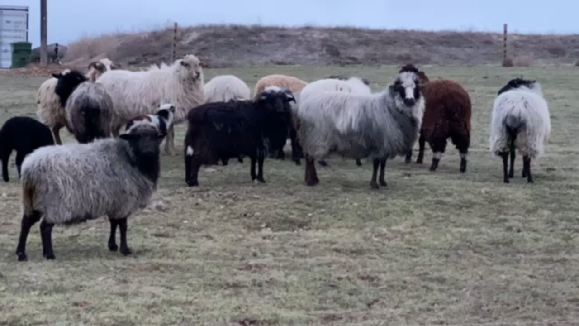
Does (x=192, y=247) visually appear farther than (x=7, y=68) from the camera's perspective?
No

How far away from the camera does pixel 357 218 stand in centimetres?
1096

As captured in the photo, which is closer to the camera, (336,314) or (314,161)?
(336,314)

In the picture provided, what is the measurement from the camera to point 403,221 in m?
10.8

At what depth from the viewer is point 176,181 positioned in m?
13.3

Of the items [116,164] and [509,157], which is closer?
[116,164]

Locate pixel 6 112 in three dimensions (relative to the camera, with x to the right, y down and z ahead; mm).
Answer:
(-6335, -1119, 21328)

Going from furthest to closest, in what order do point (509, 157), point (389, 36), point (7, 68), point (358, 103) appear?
point (389, 36)
point (7, 68)
point (509, 157)
point (358, 103)

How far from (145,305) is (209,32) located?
40.3 meters

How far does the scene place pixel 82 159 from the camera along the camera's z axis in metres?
8.94

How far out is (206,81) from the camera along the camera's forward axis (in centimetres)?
2866

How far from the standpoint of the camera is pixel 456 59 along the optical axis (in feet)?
145

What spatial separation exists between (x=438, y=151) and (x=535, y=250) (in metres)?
4.89

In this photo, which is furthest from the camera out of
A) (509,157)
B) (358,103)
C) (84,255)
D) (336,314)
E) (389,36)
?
(389,36)

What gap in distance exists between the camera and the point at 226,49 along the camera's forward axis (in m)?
43.3

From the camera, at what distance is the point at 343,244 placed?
9.67m

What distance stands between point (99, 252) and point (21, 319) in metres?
2.23

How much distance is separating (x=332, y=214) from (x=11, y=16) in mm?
39433

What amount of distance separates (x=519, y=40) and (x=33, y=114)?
3395 cm

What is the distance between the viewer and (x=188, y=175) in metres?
12.9

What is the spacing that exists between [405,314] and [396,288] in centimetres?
74

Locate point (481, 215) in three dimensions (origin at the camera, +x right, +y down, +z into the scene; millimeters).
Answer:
(2257, 619, 11195)

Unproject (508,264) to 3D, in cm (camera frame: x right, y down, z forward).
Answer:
(207, 96, 898)
